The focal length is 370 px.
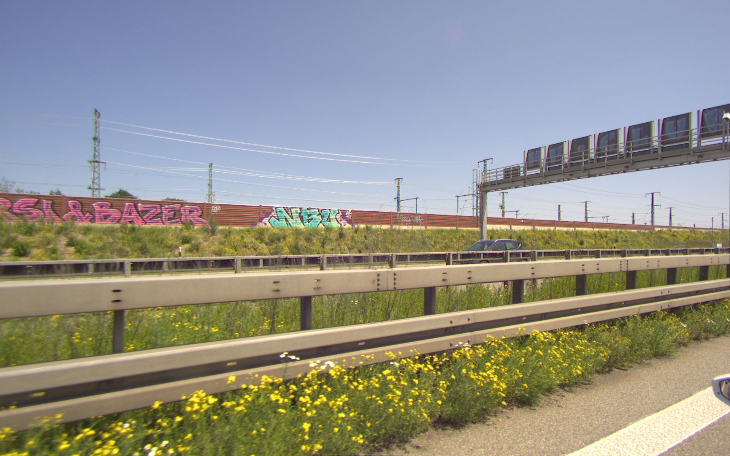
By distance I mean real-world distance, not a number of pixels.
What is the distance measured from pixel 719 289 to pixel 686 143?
1927 centimetres

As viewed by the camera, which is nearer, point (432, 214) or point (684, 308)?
point (684, 308)

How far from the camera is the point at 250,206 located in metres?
35.9

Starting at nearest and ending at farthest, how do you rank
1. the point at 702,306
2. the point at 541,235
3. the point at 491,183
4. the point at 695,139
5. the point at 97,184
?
the point at 702,306, the point at 695,139, the point at 491,183, the point at 97,184, the point at 541,235

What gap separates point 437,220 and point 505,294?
142 ft

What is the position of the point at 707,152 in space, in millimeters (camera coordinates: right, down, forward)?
(18346, -4040, 20199)

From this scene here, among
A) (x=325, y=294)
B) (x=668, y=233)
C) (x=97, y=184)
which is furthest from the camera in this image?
(x=668, y=233)

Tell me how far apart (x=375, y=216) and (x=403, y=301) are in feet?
123

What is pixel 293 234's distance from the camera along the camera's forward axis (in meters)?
32.6

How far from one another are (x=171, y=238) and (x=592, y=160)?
103 feet

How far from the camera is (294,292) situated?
2.88 metres

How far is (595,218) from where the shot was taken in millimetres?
63707

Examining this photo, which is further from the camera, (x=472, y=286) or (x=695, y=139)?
(x=695, y=139)

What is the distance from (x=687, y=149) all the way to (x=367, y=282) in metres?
25.5

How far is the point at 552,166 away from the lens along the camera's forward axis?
27667mm

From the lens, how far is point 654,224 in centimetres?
7352

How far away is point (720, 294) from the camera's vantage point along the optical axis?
6.47 meters

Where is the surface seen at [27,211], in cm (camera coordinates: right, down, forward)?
(-2539, -138, 2797)

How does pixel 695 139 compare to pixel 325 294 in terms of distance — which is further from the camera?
pixel 695 139

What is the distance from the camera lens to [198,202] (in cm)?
3362

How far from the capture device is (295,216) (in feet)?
125

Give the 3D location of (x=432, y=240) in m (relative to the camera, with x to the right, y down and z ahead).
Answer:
(7.11, 1.07, 41.13)

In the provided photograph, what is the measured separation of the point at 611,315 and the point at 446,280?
2734 millimetres
